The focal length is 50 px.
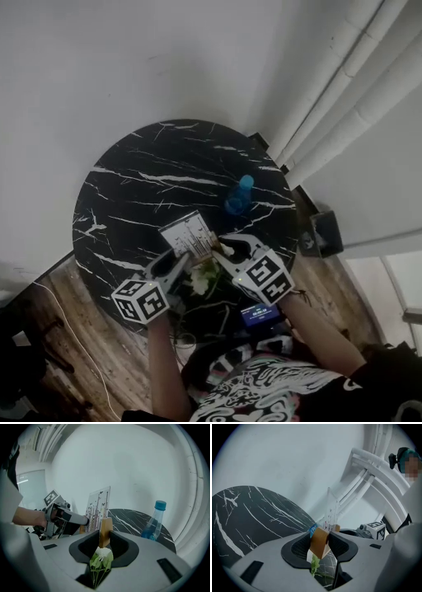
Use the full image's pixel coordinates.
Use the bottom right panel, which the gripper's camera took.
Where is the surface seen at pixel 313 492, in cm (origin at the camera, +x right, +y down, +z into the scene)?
(-7.3, -22.4, 70.4)

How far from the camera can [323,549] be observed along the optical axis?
90 mm

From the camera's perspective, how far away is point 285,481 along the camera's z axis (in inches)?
14.56

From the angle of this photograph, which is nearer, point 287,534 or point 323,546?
point 323,546

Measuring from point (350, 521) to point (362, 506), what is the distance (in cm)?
36.6

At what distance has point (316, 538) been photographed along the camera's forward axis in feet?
0.33

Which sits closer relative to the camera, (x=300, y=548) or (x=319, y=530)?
(x=300, y=548)

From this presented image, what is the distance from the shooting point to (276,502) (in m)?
0.30

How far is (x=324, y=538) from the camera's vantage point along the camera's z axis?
9.5 centimetres

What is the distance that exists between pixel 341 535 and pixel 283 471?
0.52 meters

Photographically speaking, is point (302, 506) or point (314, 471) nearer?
point (314, 471)

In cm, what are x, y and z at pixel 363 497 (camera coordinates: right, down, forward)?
(86.6, -20.5, 74.6)

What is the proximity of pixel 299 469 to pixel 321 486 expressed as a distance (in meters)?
0.41

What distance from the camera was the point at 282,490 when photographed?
407 mm

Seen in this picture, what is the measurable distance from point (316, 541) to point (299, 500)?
620 mm

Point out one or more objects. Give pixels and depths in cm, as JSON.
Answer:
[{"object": "pane", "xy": [332, 512], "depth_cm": 11.3}]

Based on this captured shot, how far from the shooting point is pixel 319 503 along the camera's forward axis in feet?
3.25

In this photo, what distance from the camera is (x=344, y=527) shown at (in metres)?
0.80
